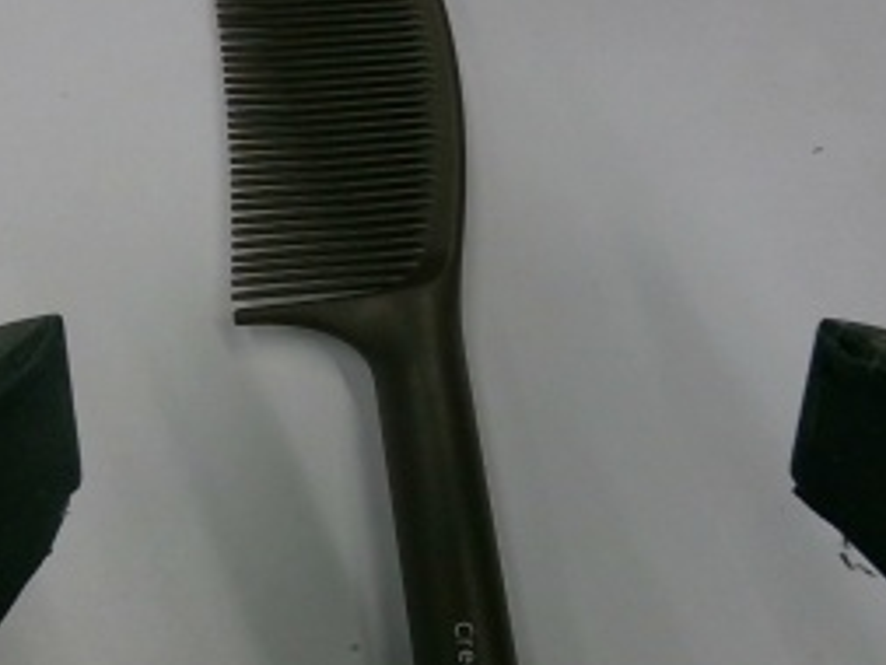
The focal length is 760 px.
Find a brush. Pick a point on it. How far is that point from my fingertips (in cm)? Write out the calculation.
Where the fingertips would meet: at (430, 340), depth: about 11.2 cm
Brush: at (330, 22), depth: about 16.7 cm
Forward = object depth - fingertip depth = 16.7 - 11.2 = 5.5 cm
Right of the fingertips: about -1.7 cm
Down from the fingertips: about -6.7 cm
Straight-line distance = sqrt(forward^2 + right^2 + down^2) = sqrt(5.5^2 + (-1.7)^2 + (-6.7)^2) = 8.8 cm
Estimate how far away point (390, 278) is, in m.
0.152
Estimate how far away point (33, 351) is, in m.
0.079
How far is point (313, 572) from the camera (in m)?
0.148
